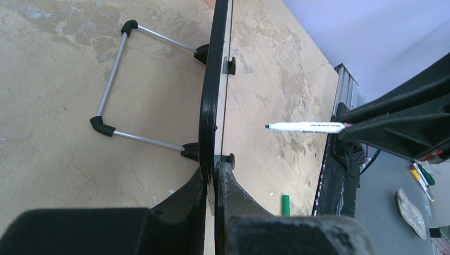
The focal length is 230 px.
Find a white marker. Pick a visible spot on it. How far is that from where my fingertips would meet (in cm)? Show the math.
Where the fingertips would meet: pixel (216, 168), depth ≈ 14.8 cm
White marker: pixel (331, 127), depth ≈ 21.6 cm
Forward = object depth - fingertip depth = 21.6 - 14.8 = 6.8 cm
Right of the fingertips ≈ 10.6 cm
Down from the fingertips ≈ -2.7 cm
Straight-line distance = √(forward² + right² + down²) = √(6.8² + 10.6² + (-2.7)²) = 12.9 cm
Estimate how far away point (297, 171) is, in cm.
41.4
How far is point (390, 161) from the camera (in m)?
0.720
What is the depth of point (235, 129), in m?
0.353
